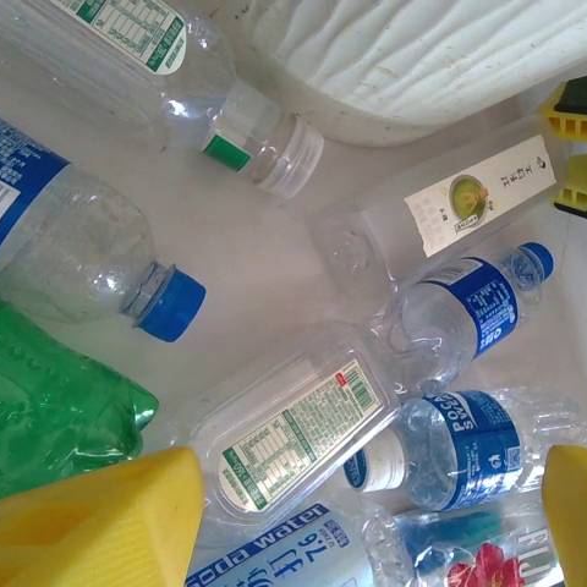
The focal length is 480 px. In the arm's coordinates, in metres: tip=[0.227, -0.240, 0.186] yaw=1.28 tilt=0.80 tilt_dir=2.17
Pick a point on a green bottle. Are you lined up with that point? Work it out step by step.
Green bottle: pixel (58, 416)
Where the gripper would land if it went straight down: (213, 416)
Offset right in the picture ≈ -0.053 m
Offset up in the picture ≈ 0.004 m
Picture right, in the arm's axes = (cos(yaw), sin(yaw)) = (cos(1.28), sin(1.28)) = (0.287, 0.958)
Picture up, in the arm's axes = (-sin(yaw), cos(yaw)) = (-0.958, 0.287)
Move = offset right × picture right + offset up × picture up = -0.053 × (0.287, 0.958) + 0.004 × (-0.958, 0.287) = (-0.019, -0.050) m
New position = tip + move = (0.227, -0.240) + (-0.019, -0.050) = (0.208, -0.290) m
Distance to move = √((-0.019)² + (-0.050)²) = 0.053 m
Lined up (within 0.02 m)? 0.053 ≥ 0.02, so no
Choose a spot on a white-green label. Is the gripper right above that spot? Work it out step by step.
White-green label: pixel (267, 461)
Where the gripper would land if it went straight down: (213, 416)
Offset right in the picture ≈ 0.021 m
Offset up in the picture ≈ -0.019 m
Picture right, in the arm's axes = (cos(yaw), sin(yaw)) = (cos(1.28), sin(1.28)) = (0.287, 0.958)
Picture up, in the arm's axes = (-sin(yaw), cos(yaw)) = (-0.958, 0.287)
Move = offset right × picture right + offset up × picture up = 0.021 × (0.287, 0.958) + (-0.019) × (-0.958, 0.287) = (0.024, 0.015) m
New position = tip + move = (0.227, -0.240) + (0.024, 0.015) = (0.251, -0.225) m
Distance to move = √(0.024² + 0.015²) = 0.028 m
Lined up (within 0.02 m)? 0.028 ≥ 0.02, so no
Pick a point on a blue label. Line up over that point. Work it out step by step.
Blue label: pixel (478, 422)
Where the gripper would land if it went straight down: (213, 416)
Offset right in the picture ≈ 0.138 m
Offset up in the picture ≈ -0.012 m
Picture right, in the arm's axes = (cos(yaw), sin(yaw)) = (cos(1.28), sin(1.28)) = (0.287, 0.958)
Picture up, in the arm's axes = (-sin(yaw), cos(yaw)) = (-0.958, 0.287)
Move = offset right × picture right + offset up × picture up = 0.138 × (0.287, 0.958) + (-0.012) × (-0.958, 0.287) = (0.051, 0.129) m
New position = tip + move = (0.227, -0.240) + (0.051, 0.129) = (0.278, -0.111) m
Distance to move = √(0.051² + 0.129²) = 0.139 m
Lined up to begin with (within 0.02 m)? 0.139 ≥ 0.02, so no
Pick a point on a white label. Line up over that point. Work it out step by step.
White label: pixel (462, 202)
Where the gripper would land if it went straight down: (213, 416)
Offset right in the picture ≈ 0.131 m
Offset up in the picture ≈ 0.108 m
Picture right, in the arm's axes = (cos(yaw), sin(yaw)) = (cos(1.28), sin(1.28)) = (0.287, 0.958)
Picture up, in the arm's axes = (-sin(yaw), cos(yaw)) = (-0.958, 0.287)
Move = offset right × picture right + offset up × picture up = 0.131 × (0.287, 0.958) + 0.108 × (-0.958, 0.287) = (-0.066, 0.156) m
New position = tip + move = (0.227, -0.240) + (-0.066, 0.156) = (0.161, -0.084) m
Distance to move = √((-0.066)² + 0.156²) = 0.169 m
Lined up to begin with (within 0.02 m)? 0.169 ≥ 0.02, so no
